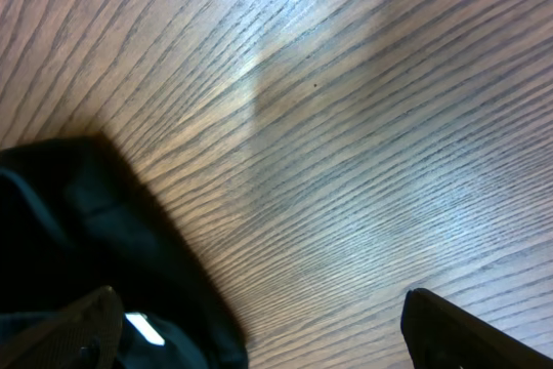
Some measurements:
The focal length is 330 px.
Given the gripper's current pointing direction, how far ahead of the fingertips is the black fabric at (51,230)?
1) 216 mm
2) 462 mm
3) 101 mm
3

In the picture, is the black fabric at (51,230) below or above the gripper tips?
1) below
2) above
2

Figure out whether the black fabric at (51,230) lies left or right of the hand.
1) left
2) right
1

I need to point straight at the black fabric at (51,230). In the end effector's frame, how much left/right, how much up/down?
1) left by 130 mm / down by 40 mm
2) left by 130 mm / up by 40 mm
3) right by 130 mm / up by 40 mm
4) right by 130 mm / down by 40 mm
1

